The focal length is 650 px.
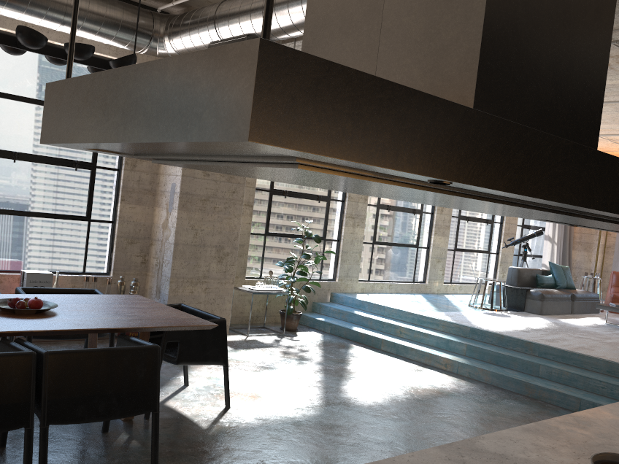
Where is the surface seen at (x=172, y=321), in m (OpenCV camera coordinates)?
(-0.98, 0.64, 4.66)

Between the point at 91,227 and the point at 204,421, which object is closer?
the point at 204,421

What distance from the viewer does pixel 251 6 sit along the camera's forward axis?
229 inches

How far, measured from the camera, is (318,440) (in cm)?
473

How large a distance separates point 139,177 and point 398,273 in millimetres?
5136

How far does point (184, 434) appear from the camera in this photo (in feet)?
14.9

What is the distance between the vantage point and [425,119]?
717 mm

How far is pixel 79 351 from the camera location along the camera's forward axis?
3625 mm

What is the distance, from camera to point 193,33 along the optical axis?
6.59 metres

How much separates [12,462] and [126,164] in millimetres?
4493

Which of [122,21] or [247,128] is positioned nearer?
[247,128]

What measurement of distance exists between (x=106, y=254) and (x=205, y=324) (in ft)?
11.4

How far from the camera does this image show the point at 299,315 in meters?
8.89

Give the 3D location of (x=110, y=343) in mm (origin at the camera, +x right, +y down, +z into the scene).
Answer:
(-1669, 940, 5443)

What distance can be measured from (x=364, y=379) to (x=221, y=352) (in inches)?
82.7

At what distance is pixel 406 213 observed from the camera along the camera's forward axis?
1120 cm

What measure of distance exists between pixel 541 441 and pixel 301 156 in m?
1.95

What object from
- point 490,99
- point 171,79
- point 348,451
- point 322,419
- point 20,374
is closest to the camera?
point 171,79

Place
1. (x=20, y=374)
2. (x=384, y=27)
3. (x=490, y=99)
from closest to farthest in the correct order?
1. (x=490, y=99)
2. (x=384, y=27)
3. (x=20, y=374)

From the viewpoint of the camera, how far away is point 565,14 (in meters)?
1.03

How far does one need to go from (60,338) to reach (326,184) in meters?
4.90

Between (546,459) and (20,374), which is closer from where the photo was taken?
(546,459)

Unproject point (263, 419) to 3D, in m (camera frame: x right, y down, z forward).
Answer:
(-0.36, 1.47, 5.05)
